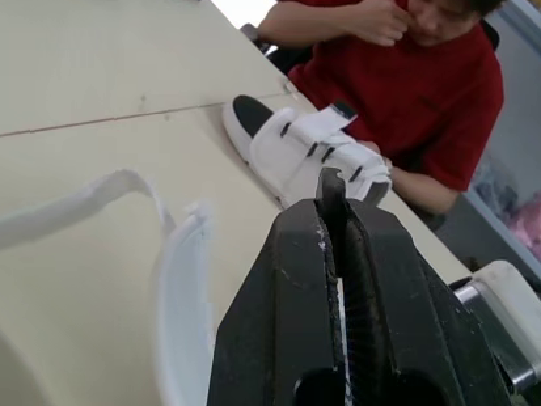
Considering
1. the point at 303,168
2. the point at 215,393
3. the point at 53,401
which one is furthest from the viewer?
the point at 303,168

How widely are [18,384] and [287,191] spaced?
265 mm

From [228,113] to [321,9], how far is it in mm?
675

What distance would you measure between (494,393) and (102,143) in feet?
0.95

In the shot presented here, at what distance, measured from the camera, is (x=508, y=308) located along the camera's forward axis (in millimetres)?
192

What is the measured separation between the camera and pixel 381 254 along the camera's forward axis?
0.07 m

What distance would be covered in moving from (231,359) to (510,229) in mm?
1511

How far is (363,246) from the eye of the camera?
0.249 ft

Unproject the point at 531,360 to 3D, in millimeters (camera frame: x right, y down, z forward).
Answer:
(93, 56, 184)

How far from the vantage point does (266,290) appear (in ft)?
0.23

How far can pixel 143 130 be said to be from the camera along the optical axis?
1.176ft

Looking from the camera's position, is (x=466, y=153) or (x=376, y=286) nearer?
(x=376, y=286)

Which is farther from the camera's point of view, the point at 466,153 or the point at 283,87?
the point at 466,153

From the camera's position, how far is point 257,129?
430 millimetres

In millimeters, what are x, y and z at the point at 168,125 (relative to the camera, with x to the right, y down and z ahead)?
(-77, -59, 386)

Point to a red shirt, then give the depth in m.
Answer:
(426, 85), 1.007 m

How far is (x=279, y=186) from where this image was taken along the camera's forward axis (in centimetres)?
41.7

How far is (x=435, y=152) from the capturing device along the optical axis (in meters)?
1.07
